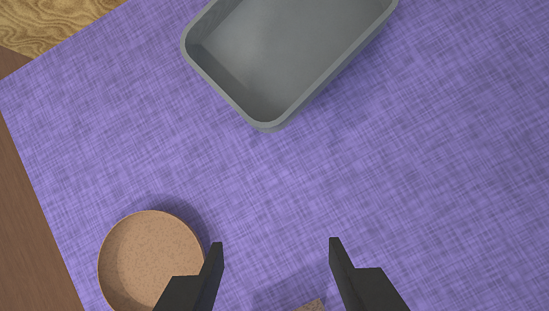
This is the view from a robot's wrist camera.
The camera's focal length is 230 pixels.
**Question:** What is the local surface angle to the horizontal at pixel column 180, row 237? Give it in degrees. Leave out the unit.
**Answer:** 0

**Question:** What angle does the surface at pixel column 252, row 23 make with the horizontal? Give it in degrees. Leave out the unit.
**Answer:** 0

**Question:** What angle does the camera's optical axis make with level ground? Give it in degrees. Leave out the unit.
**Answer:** 83

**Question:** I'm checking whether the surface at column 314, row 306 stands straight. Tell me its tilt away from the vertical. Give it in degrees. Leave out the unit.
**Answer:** 0

